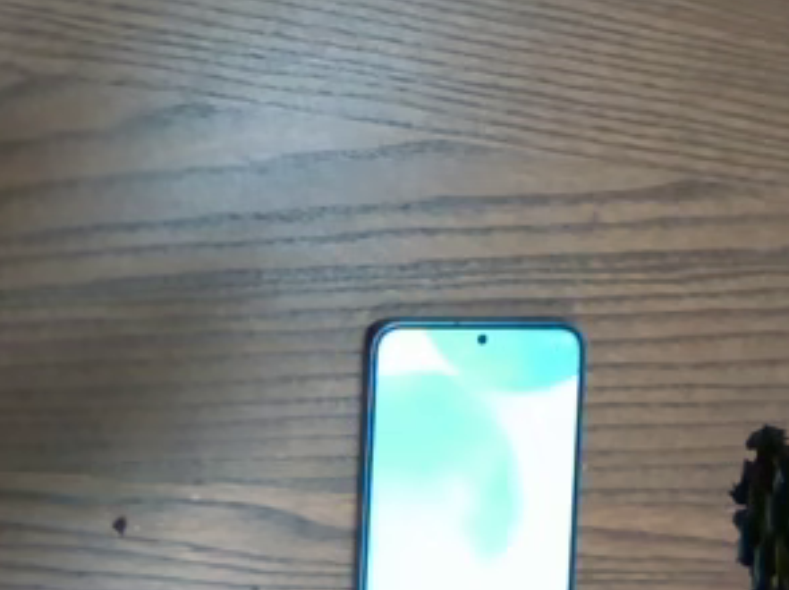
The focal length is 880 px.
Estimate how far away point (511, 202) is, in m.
0.299
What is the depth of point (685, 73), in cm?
31.5
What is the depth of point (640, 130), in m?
0.311
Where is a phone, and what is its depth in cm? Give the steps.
Location: (476, 384)
Edges: (364, 482), (576, 493)
Apparent span = √((576 − 364)² + (493 − 482)²) = 212 px
True span ≈ 7.4 cm
Depth = focal length × true span ÷ apparent span = 880 × 7.4 ÷ 212 = 30.7 cm
